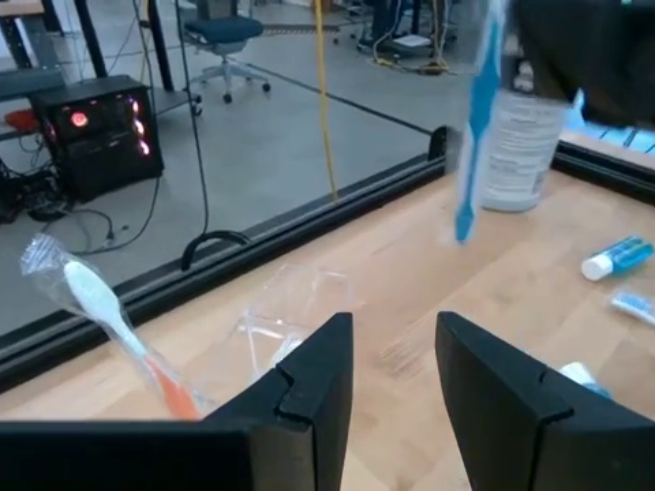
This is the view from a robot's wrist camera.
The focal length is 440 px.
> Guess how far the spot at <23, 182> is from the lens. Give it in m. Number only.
2.169
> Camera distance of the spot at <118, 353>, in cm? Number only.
36.7
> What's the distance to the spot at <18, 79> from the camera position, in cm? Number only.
209.1
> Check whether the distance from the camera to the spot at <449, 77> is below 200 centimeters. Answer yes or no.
No
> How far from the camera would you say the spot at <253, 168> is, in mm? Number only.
2499
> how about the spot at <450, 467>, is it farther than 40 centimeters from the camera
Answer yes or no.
No
